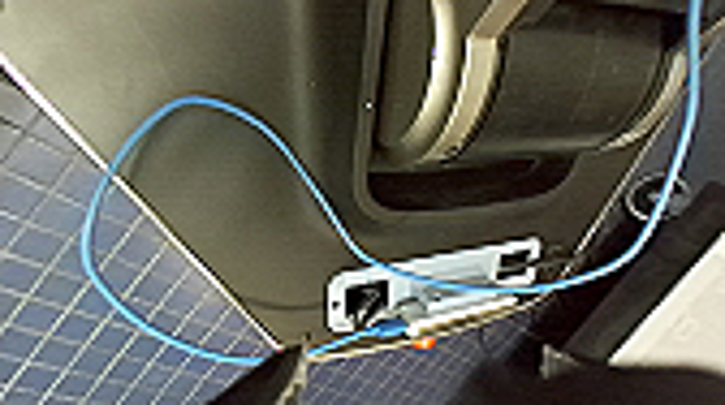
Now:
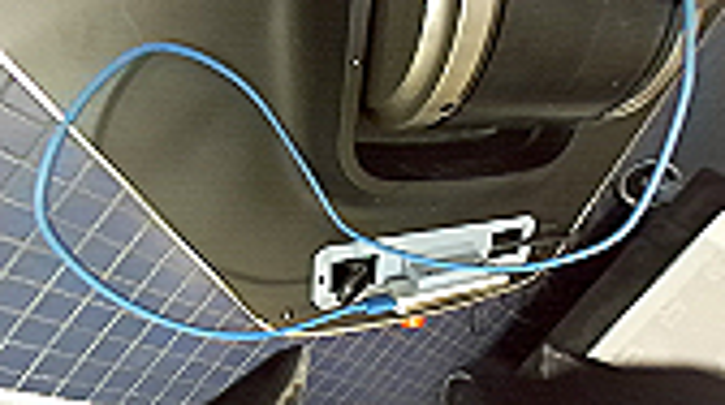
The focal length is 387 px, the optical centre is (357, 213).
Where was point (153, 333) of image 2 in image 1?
[167, 355]
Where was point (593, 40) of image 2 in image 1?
[588, 84]
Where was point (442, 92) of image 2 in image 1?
[450, 134]
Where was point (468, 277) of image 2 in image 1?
[477, 299]
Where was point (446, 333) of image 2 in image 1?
[457, 352]
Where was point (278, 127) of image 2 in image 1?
[296, 164]
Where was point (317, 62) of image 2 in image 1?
[332, 104]
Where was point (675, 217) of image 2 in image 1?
[684, 231]
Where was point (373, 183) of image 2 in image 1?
[384, 213]
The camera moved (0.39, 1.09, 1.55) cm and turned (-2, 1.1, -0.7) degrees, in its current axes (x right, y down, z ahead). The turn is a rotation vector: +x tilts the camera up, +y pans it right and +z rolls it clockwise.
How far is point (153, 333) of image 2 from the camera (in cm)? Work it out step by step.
Same point in image 1: (167, 355)
Lens distortion: small
Without the rotation = (167, 355) rotated by (2, -1.1, 0.7) degrees = (158, 339)
Parallax in y = 339 − 333 = 6 px, too small to triangulate
Estimated depth ≈ 63.5 cm
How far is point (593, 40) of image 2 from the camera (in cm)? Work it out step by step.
Same point in image 1: (588, 84)
Lens distortion: small
Without the rotation = (588, 84) rotated by (2, -1.1, 0.7) degrees = (582, 73)
Parallax in y = 73 − 40 = 33 px
Pixels from centre = 73 − 213 = -140 px
Depth = (focal length × move down − pixels from centre × move ahead) / parallax = (387 × 1.09 − (-140) × 1.55) / 33 = (421.83 − (-217)) / 33 = 638.83 / 33 = 19.4 cm
